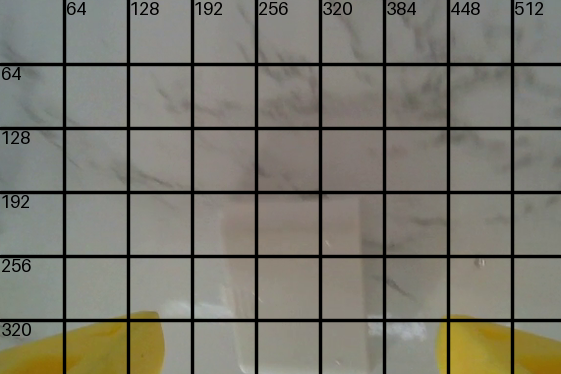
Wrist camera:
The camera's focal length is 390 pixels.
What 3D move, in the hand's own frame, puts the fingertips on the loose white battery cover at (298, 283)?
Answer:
left 0.001 m / up 0.001 m / forward 0.017 m
